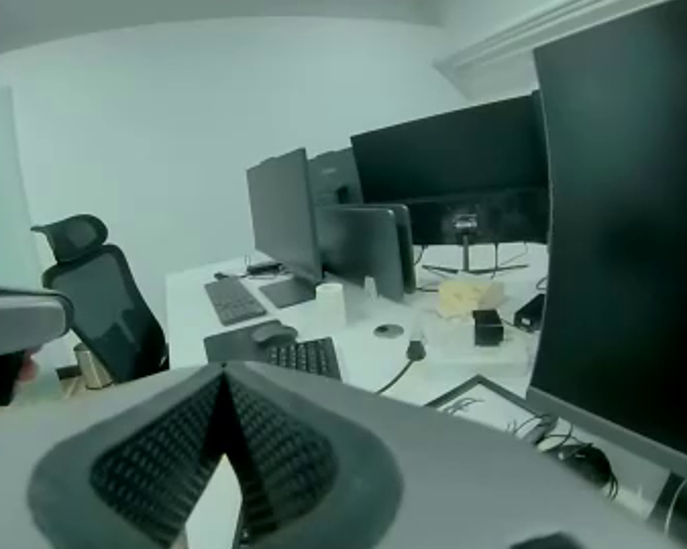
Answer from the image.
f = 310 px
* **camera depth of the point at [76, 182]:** 4.5 feet
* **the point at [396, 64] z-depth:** 8.7 feet
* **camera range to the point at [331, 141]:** 7.7 feet
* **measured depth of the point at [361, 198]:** 3.3 feet
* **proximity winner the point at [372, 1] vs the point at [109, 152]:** The point at [109, 152]
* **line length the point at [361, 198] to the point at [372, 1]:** 9.6 feet
